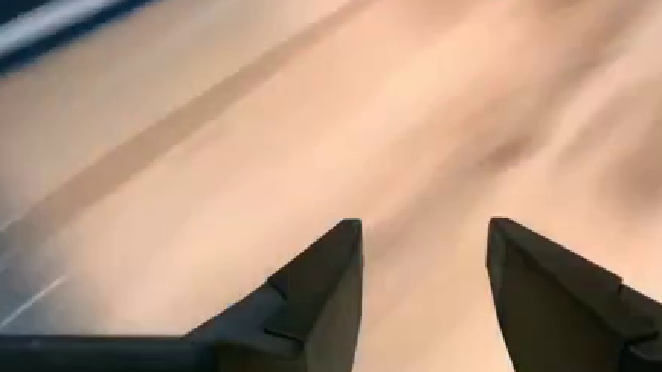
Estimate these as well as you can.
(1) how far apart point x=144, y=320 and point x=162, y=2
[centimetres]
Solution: 15.5 cm
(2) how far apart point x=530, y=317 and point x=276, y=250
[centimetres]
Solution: 16.8 cm
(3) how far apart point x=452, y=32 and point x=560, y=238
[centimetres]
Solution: 13.9 cm
